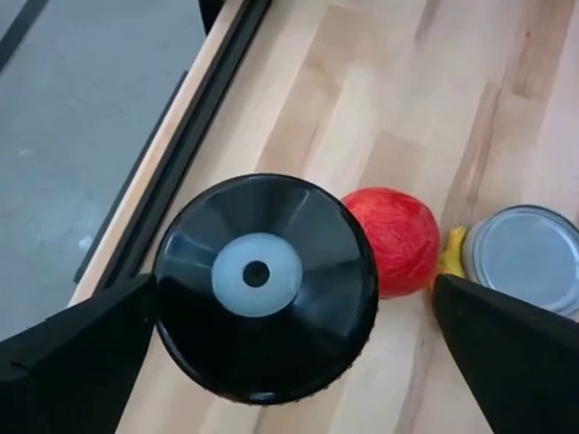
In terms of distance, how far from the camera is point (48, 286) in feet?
3.732

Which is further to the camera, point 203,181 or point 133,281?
point 203,181

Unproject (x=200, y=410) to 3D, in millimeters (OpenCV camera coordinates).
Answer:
(-67, 146, 288)

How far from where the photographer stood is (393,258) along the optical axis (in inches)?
9.80

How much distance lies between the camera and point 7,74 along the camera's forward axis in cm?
132.9

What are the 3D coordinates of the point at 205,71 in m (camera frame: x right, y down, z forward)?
(-0.077, -0.132, 0.350)

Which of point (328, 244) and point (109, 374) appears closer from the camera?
point (109, 374)

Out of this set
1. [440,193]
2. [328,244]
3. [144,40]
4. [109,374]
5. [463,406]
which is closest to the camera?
[109,374]

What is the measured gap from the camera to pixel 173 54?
1357mm

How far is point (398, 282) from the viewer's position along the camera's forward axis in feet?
0.845

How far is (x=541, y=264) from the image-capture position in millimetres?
295

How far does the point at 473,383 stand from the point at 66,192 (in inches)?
53.71

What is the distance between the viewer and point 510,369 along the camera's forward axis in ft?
0.269

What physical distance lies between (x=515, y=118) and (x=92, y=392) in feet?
1.291

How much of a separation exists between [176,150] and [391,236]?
0.188 meters

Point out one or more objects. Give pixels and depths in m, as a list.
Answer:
- red apple (397, 239): 0.250 m
- black-lidded jar (265, 287): 0.104 m

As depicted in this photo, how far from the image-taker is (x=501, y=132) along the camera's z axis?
357 mm

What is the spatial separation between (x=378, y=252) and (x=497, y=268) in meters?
0.108
